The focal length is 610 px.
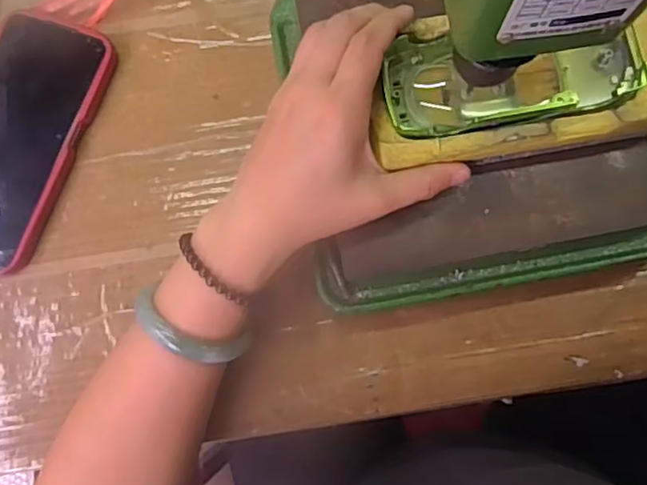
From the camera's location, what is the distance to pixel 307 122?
0.965 feet

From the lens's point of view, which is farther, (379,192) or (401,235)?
(401,235)

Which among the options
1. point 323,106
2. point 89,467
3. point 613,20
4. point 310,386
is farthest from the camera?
point 310,386

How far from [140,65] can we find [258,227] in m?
0.175

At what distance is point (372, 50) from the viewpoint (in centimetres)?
29.2

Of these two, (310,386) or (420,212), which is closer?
(420,212)

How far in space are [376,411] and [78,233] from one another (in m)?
0.220

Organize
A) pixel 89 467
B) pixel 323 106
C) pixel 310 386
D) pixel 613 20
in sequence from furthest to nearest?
pixel 310 386 > pixel 89 467 > pixel 323 106 > pixel 613 20

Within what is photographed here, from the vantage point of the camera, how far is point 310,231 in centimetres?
30.8

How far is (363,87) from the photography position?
0.290m

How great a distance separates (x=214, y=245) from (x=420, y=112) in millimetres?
131

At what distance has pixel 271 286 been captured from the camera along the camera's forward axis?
395 millimetres

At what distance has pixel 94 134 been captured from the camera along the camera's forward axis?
0.403 metres

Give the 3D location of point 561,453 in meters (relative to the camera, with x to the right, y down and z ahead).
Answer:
(0.232, 0.205, 0.596)

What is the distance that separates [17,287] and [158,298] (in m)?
0.123

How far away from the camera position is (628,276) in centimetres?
37.4

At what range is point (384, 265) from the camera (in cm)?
34.8

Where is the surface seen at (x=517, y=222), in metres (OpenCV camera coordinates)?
(0.108, -0.011, 0.334)

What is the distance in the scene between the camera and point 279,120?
0.303 meters

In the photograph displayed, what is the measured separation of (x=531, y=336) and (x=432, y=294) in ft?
0.251

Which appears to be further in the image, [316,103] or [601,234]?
[601,234]

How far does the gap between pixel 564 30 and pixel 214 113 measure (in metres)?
0.264

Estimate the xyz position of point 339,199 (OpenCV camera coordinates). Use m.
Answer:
(0.008, -0.021, 0.303)
